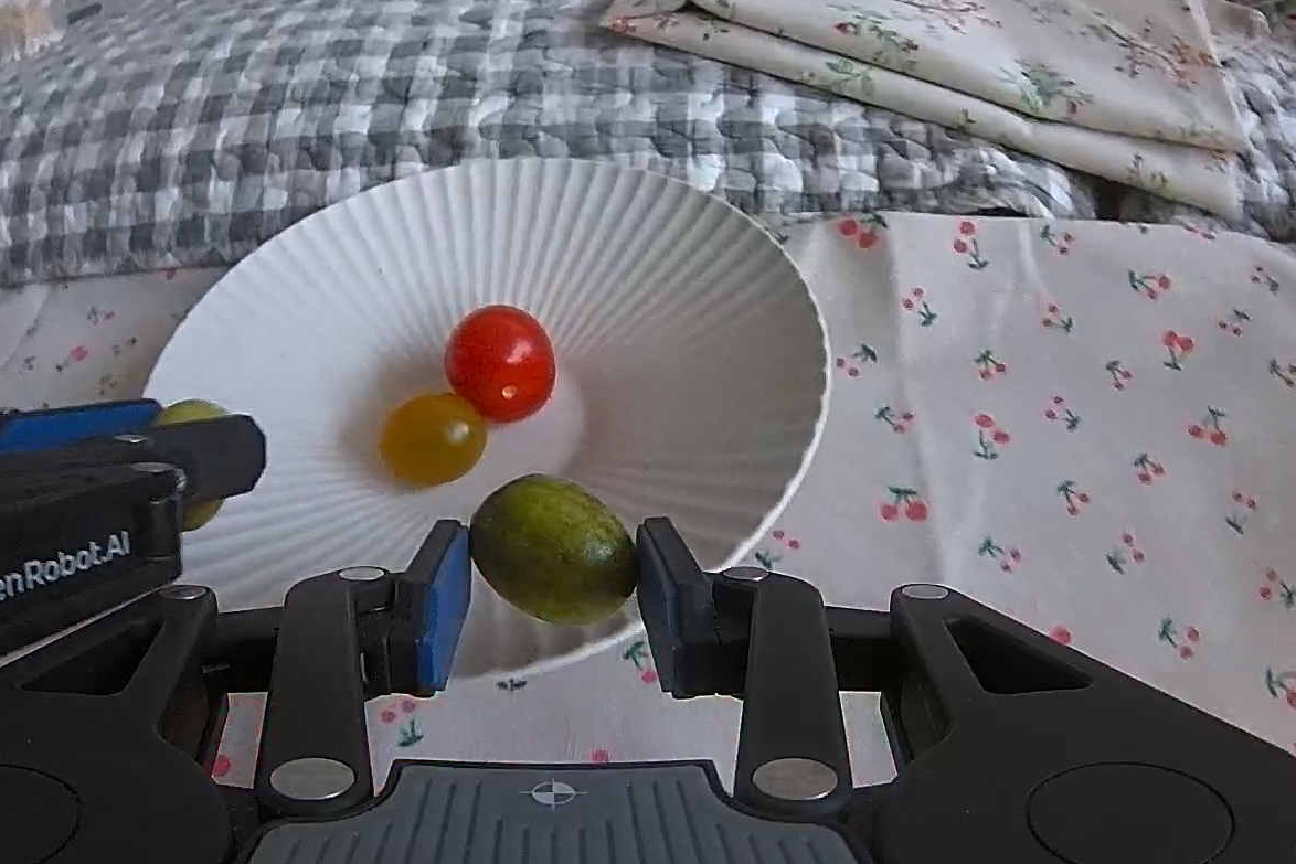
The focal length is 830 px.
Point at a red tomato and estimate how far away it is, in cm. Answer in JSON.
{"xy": [496, 356], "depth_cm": 24.9}
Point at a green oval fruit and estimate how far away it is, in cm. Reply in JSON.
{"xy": [551, 551], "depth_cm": 13.0}
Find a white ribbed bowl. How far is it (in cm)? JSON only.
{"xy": [692, 356], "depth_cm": 25.5}
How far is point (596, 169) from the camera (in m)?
0.309
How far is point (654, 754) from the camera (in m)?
0.185
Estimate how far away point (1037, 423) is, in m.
0.236
